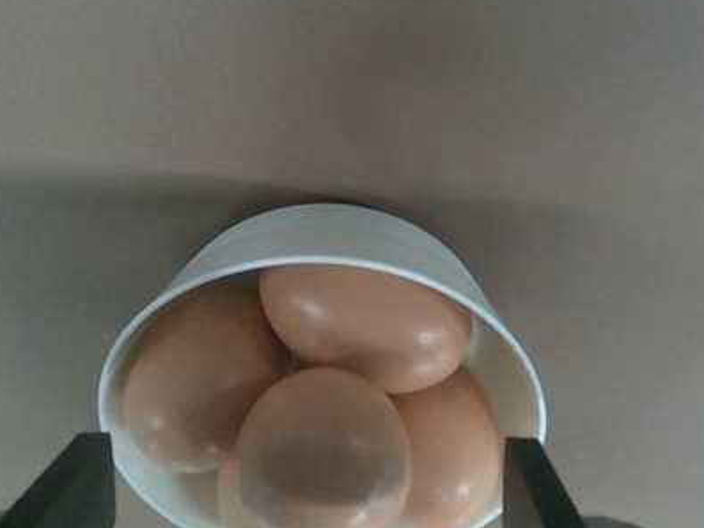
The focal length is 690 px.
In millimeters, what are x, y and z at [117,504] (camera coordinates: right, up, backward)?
(-92, -94, -277)

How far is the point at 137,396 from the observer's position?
179mm

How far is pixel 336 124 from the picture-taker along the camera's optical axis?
0.600 feet

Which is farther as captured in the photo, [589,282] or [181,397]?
[589,282]

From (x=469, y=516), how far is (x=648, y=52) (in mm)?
133

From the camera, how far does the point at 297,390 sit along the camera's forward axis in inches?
6.38

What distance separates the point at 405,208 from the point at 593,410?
106 millimetres

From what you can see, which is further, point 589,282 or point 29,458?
point 29,458

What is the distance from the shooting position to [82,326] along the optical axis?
0.740 feet

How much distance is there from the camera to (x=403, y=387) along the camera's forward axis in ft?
0.60

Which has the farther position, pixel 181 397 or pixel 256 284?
pixel 256 284

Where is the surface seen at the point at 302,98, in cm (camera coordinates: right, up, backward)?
(-1.3, 4.4, -17.9)

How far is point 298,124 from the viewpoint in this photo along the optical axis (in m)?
0.18

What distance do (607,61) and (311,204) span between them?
3.45 inches

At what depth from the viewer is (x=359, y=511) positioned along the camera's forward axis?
0.16 meters

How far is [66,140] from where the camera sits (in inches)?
7.38

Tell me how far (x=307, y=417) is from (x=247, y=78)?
0.09m

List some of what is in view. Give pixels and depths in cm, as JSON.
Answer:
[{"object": "white bowl", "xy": [321, 245], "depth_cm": 16.4}]
